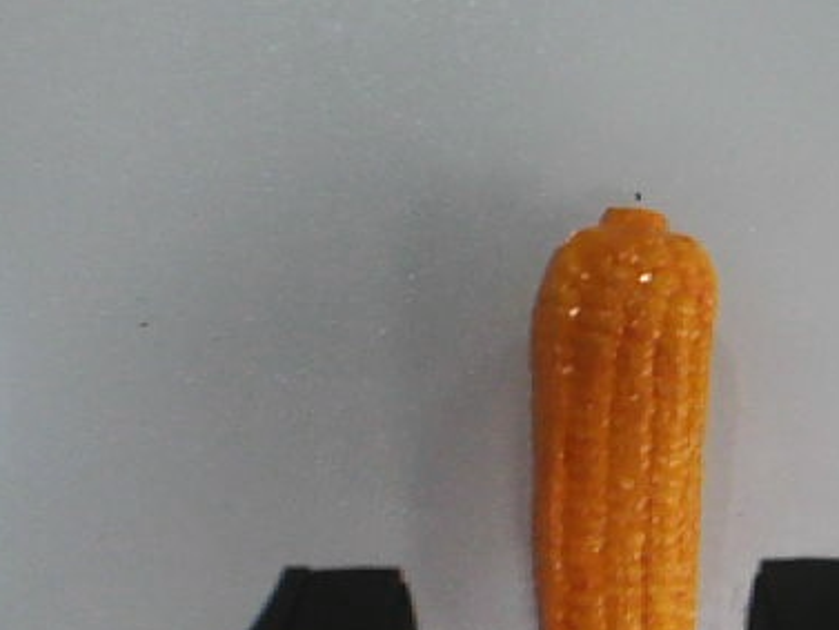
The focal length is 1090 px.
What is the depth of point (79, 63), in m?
0.31
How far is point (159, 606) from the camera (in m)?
0.29
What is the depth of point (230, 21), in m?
0.31
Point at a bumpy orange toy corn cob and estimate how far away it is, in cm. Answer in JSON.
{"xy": [624, 308], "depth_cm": 25.7}
